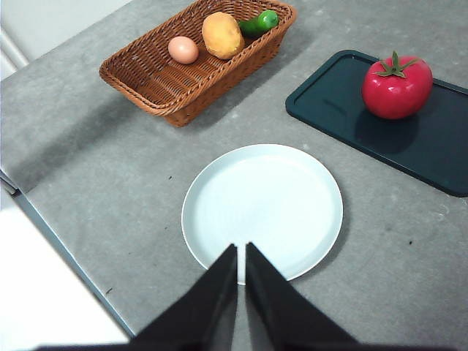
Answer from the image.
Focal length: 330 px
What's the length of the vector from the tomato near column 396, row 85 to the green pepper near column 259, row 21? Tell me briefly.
Approximately 237 mm.
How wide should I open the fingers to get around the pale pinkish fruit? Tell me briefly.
51 mm or so.
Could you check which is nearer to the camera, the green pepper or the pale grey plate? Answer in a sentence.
I'd say the pale grey plate.
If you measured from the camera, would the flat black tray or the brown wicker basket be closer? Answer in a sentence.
The flat black tray is closer.
